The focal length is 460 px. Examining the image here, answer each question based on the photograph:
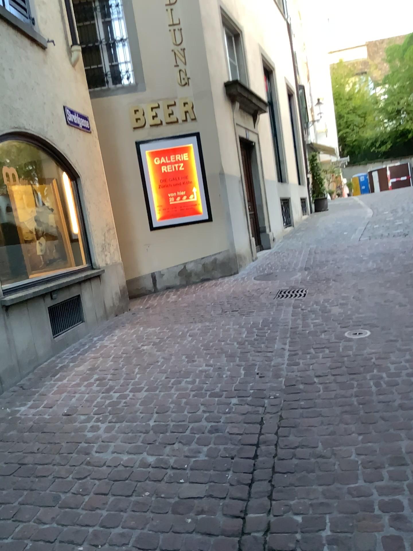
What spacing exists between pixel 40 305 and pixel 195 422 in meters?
2.15

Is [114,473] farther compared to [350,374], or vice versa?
[350,374]

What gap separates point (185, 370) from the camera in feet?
11.8

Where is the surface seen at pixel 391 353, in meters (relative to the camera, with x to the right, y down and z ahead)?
(1.33, 0.60, 3.30)

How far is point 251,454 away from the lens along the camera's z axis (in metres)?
2.34

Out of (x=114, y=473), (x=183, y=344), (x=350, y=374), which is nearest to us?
(x=114, y=473)

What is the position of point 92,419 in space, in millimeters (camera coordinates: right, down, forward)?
(-712, 946, 2900)

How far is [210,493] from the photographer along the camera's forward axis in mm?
2078

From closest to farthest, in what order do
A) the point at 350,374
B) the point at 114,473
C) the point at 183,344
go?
the point at 114,473 → the point at 350,374 → the point at 183,344

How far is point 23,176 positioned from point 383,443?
3.75 metres

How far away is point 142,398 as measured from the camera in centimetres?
314

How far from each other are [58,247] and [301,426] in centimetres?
326

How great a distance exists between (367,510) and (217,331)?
2.77 m

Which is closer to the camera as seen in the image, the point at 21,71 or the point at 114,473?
the point at 114,473

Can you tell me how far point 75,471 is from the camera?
7.73 feet

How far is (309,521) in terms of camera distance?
72.0 inches

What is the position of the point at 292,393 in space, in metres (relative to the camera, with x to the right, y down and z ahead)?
(0.56, 0.80, 2.95)

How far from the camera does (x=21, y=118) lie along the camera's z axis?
4324mm

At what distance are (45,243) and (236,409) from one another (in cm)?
275

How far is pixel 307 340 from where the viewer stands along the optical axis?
3938 millimetres

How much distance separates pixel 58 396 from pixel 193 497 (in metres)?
1.62

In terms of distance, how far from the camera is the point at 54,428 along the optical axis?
9.32 feet

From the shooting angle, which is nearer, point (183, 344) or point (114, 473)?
point (114, 473)
